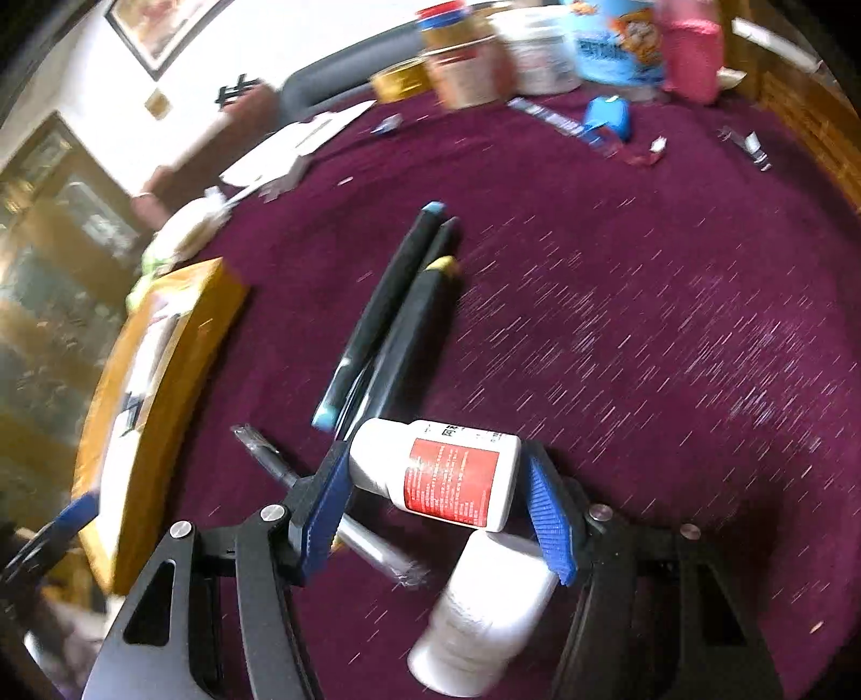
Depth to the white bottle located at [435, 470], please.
Estimated at 0.095 meters.
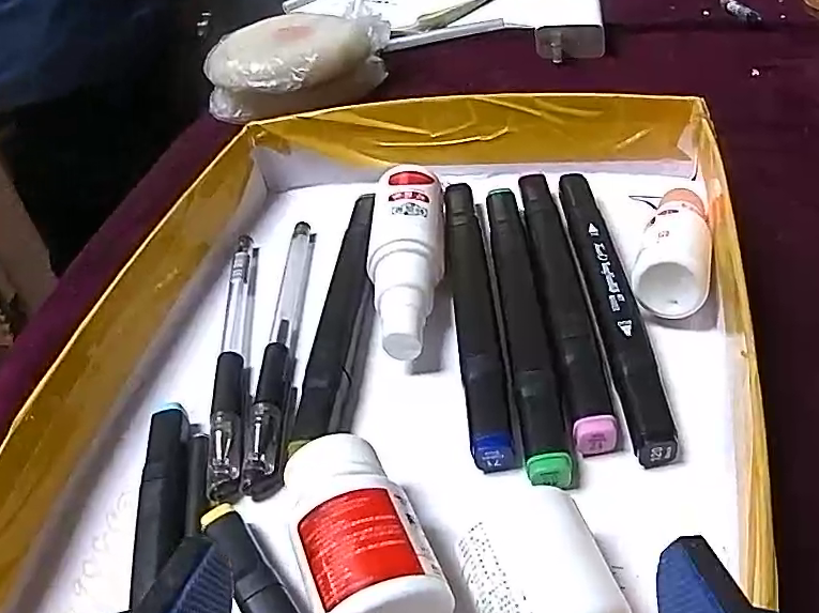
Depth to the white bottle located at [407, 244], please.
Estimated at 0.244 meters.
